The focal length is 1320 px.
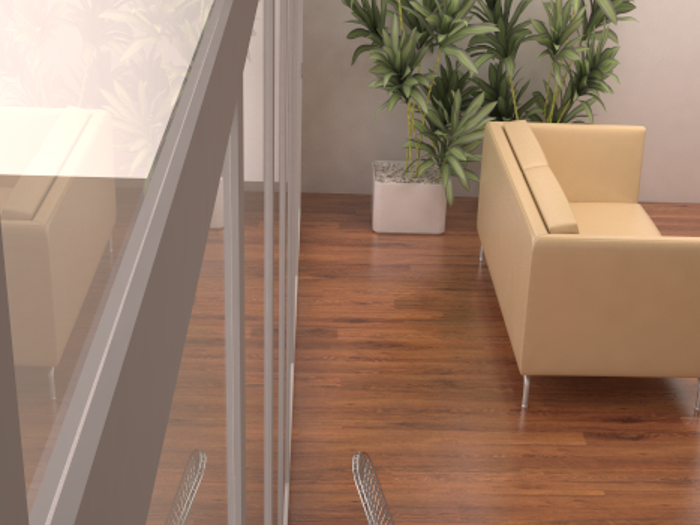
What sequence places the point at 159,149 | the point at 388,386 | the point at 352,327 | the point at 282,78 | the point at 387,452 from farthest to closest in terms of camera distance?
1. the point at 352,327
2. the point at 388,386
3. the point at 387,452
4. the point at 282,78
5. the point at 159,149

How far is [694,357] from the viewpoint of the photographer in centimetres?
572

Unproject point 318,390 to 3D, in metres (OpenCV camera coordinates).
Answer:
(-0.14, 0.57, 5.90)

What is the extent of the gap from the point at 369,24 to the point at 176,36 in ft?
22.6

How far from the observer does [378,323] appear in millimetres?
6596

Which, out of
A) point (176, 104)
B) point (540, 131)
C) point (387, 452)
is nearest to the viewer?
point (176, 104)

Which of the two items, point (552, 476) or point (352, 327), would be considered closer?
point (552, 476)

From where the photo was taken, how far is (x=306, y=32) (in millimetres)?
8045

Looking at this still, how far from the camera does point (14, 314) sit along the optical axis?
1.15 ft

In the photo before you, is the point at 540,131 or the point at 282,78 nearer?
the point at 282,78

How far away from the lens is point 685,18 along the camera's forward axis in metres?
8.05

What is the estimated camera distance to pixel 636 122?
27.2 feet

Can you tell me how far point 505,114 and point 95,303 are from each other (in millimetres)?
7498

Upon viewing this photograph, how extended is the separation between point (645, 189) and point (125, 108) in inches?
321

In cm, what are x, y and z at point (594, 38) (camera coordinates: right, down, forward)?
(138, -126, 755)

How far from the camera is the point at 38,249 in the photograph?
1.26ft

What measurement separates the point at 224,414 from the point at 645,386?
199 inches

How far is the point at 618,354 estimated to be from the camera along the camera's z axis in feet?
18.7

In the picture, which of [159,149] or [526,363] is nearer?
[159,149]

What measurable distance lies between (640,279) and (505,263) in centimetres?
82

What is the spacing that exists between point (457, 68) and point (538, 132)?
1200 mm

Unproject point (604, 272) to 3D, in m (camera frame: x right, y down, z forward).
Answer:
(1.07, 0.04, 5.56)

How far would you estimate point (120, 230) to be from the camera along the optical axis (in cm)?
55
